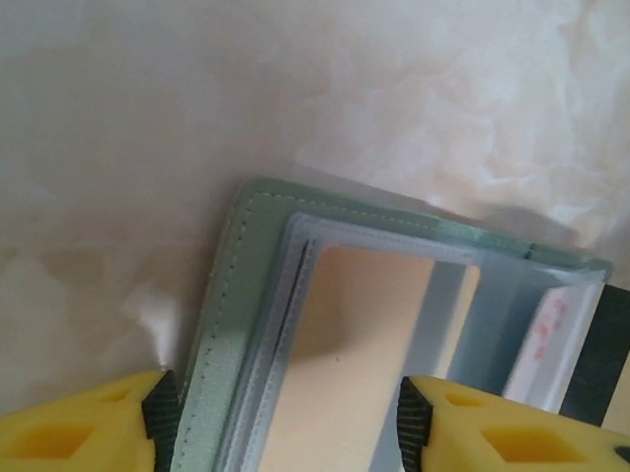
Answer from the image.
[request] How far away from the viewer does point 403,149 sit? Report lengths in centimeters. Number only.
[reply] 11.5
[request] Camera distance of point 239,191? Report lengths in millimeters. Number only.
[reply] 94
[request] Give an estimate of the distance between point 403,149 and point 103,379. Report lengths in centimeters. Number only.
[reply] 8.3
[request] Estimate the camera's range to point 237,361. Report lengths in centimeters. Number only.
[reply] 9.9
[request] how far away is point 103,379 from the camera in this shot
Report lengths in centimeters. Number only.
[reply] 9.0
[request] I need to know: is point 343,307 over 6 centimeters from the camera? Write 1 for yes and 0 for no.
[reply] 1
